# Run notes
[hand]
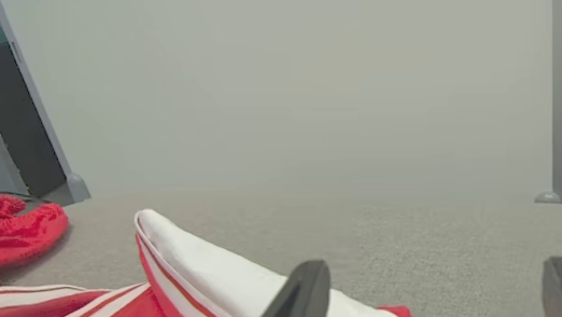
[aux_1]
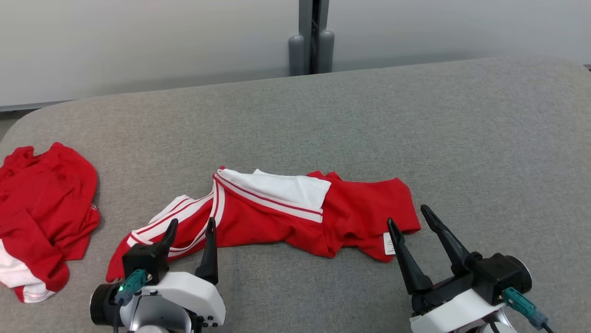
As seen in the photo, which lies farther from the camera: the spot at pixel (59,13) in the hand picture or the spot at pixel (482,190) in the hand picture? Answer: The spot at pixel (59,13) in the hand picture
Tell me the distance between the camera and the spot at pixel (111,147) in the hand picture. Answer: 1.116 m
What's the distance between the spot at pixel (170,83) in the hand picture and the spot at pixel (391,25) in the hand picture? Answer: 0.409 m
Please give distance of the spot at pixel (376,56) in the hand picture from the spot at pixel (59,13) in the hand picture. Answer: 0.578 m
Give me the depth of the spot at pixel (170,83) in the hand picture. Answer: 0.973 m
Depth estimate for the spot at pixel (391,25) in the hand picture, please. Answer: 0.724 m
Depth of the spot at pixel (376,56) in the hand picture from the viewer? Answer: 0.749 m
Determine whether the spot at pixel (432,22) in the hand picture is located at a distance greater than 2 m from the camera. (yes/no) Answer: No
